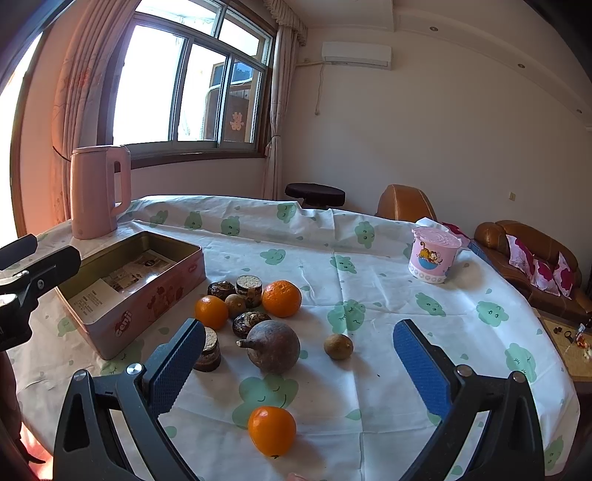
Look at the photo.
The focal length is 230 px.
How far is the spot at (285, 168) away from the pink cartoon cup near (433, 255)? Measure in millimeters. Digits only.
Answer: 2461
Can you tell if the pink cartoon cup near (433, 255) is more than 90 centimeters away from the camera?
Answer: no
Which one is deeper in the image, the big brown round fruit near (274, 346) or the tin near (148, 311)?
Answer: tin
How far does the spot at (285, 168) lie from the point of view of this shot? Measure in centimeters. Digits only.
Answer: 255.8
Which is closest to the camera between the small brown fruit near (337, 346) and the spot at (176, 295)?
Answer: small brown fruit near (337, 346)
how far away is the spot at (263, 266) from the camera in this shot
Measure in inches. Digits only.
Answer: 14.3
